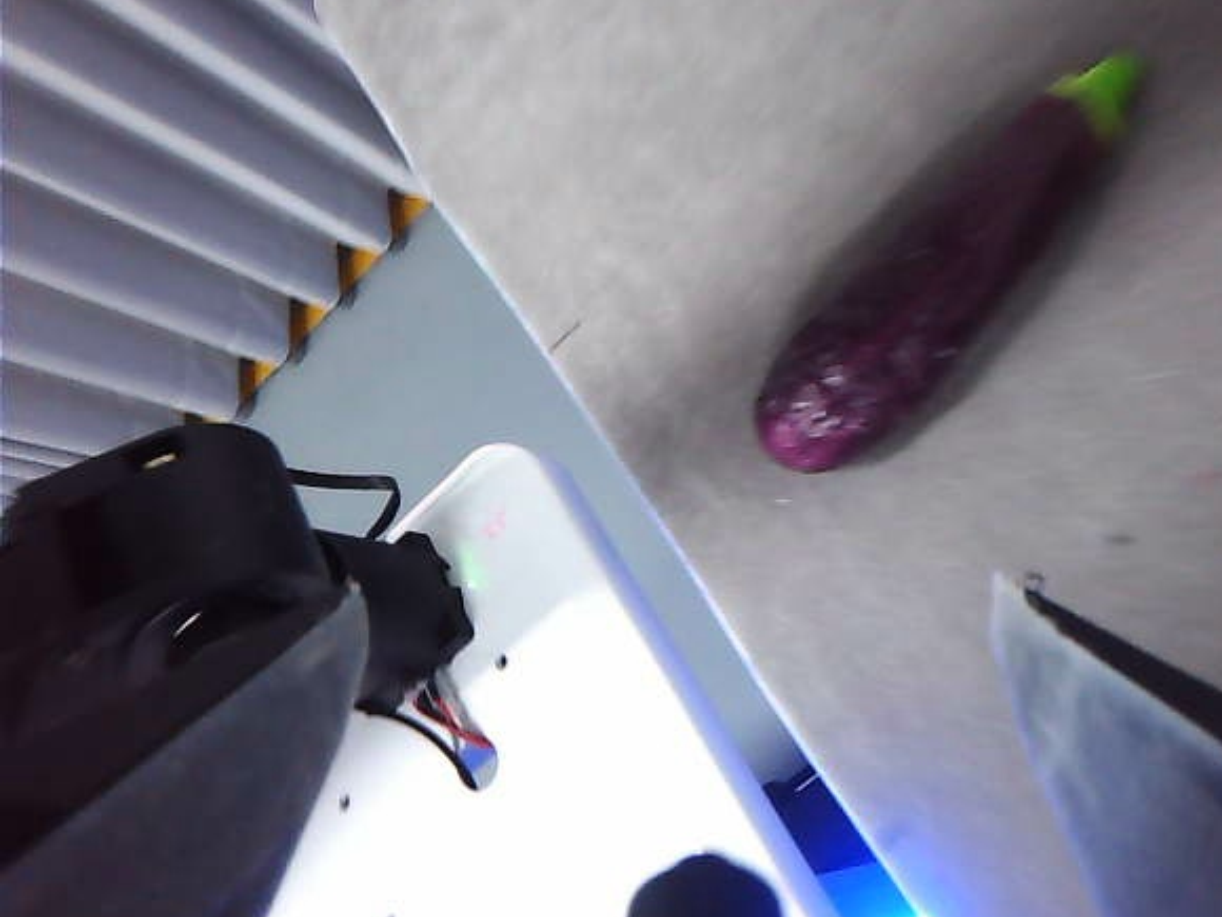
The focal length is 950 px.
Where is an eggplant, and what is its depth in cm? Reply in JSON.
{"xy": [928, 270], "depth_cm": 29.1}
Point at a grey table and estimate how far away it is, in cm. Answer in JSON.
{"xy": [696, 114], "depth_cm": 38.5}
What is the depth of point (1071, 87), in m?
0.295
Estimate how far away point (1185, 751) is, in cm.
9.4
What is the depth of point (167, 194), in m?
1.353
